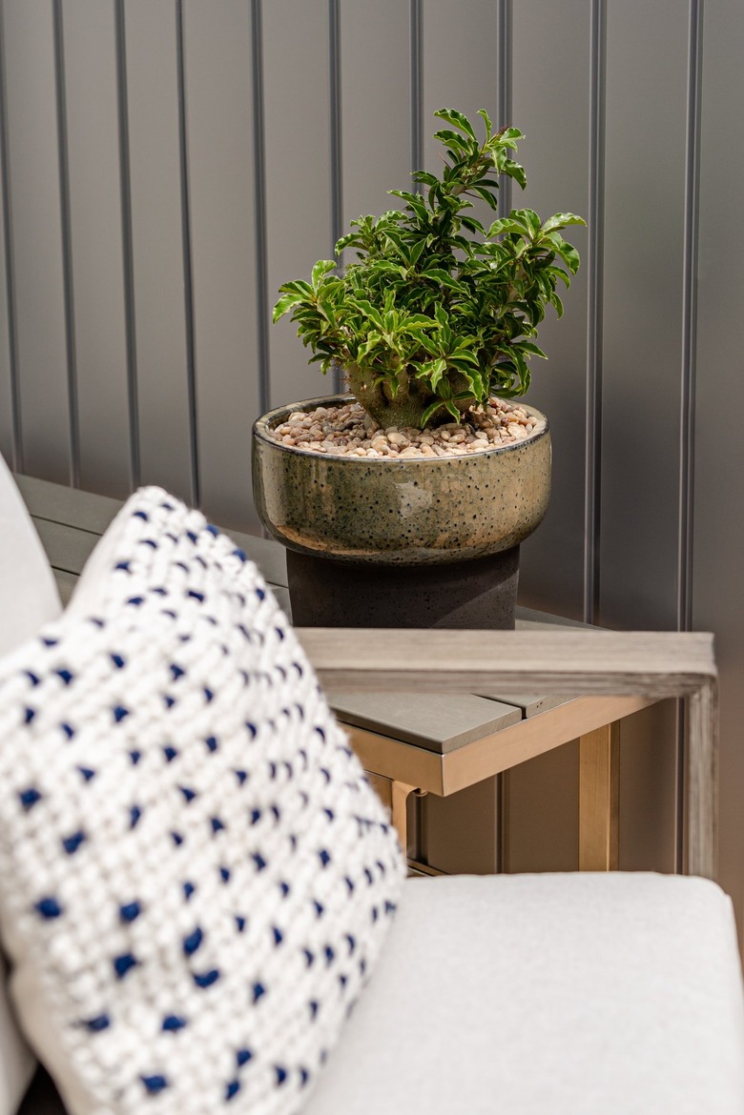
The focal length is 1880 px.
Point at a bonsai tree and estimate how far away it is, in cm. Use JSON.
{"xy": [439, 289], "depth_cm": 190.7}
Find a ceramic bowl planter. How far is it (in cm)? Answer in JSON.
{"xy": [401, 527], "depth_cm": 184.0}
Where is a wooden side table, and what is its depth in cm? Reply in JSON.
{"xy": [408, 721], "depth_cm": 188.3}
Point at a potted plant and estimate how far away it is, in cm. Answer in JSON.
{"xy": [419, 402], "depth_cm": 192.5}
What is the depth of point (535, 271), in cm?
188.0
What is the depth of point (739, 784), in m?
2.086
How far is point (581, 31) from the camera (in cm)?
203.2
